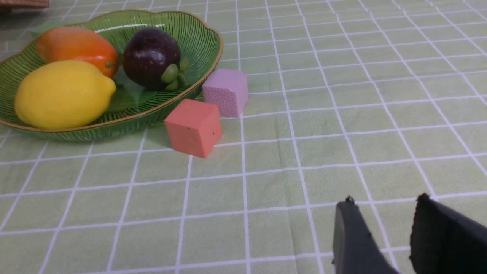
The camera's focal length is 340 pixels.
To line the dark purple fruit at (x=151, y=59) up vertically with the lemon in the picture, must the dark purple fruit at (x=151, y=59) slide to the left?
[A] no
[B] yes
B
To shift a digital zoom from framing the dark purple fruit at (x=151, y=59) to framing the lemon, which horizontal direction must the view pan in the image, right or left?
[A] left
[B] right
A
